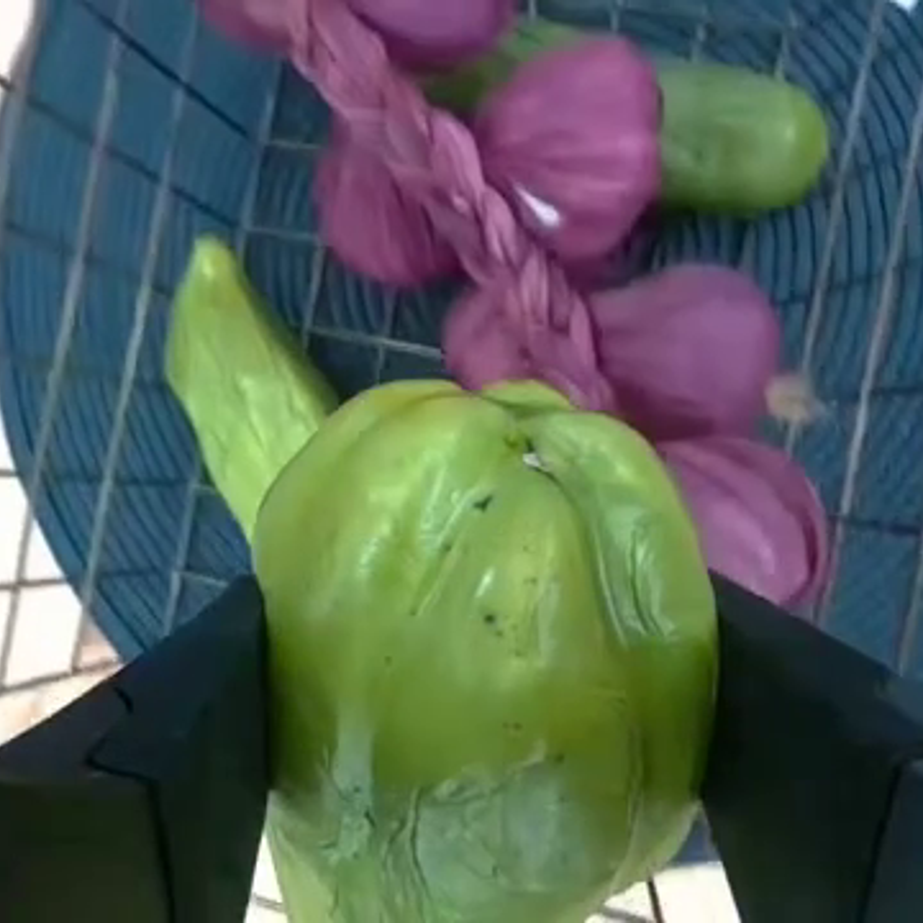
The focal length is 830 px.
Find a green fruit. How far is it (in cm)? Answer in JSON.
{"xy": [488, 639], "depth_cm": 8.3}
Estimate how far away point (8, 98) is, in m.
0.287
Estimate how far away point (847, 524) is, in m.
0.243
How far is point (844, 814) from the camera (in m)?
0.066
